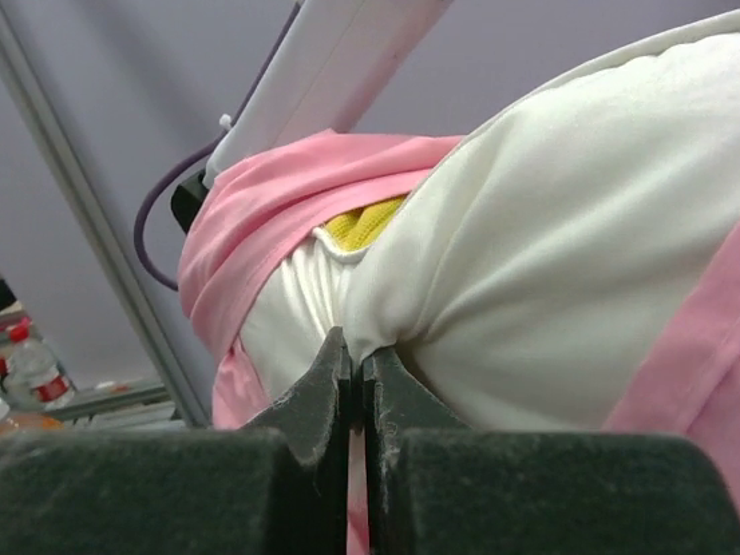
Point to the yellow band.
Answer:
(360, 225)

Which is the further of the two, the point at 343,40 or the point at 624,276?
the point at 343,40

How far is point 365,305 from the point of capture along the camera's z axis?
133mm

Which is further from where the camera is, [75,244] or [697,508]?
[75,244]

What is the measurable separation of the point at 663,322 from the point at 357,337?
0.072 m

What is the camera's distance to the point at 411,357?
140 mm

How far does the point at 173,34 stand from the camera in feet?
1.892

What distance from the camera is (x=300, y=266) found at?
0.172 metres

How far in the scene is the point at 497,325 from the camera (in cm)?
13.3

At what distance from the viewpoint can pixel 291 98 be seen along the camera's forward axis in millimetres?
278

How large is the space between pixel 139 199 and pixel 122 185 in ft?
0.088

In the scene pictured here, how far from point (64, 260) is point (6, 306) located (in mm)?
697

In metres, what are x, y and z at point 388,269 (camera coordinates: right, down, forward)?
(0.005, -0.002, 0.136)

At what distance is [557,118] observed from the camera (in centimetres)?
13.6

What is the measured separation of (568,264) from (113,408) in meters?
1.030

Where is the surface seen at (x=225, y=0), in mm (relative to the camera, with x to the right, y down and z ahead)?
(-156, -299, 562)

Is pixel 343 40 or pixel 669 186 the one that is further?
pixel 343 40

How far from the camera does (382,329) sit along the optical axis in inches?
5.12
